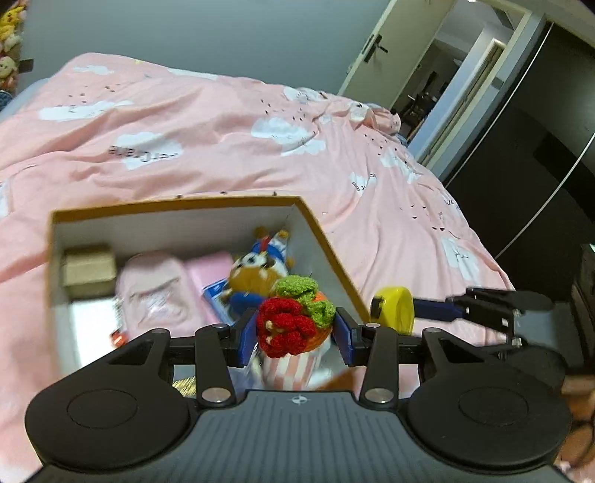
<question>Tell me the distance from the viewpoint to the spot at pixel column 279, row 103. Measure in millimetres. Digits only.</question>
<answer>801</answer>
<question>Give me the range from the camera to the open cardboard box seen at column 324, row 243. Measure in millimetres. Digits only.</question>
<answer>320</answer>
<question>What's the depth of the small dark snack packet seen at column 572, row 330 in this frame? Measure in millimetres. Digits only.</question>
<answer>small dark snack packet not found</answer>
